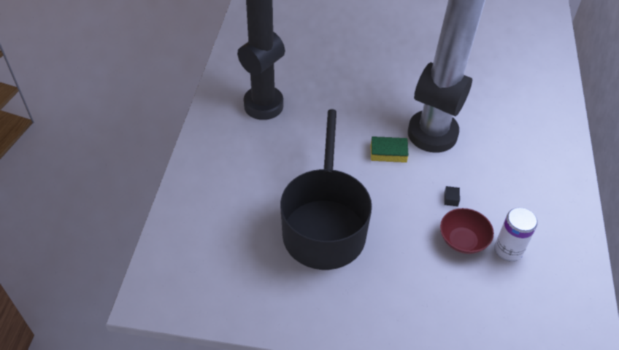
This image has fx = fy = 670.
How far is the surface at (496, 335) from where the picture was taken in feet? ~4.5ft
I'd like the distance from the camera to the sponge near (389, 149). [feet] ~5.5ft
Find the distance between the block near (452, 196) and the sponge near (389, 149). [feet] ~0.7ft
Estimate the real-world distance between the surface at (597, 65) and the bowl near (466, 230). [feet] ~3.3ft
how far away is the surface at (470, 244) from the pot near (325, 213)
[feet] ~1.1ft
If I'm looking through this camera, how far away is the bowl near (466, 230) in feet? ~5.1ft
Which sits further from the lens, the surface at (521, 257) or the surface at (597, 65)? the surface at (597, 65)
Camera-to-pot near (325, 213) range in feet? ~5.2ft
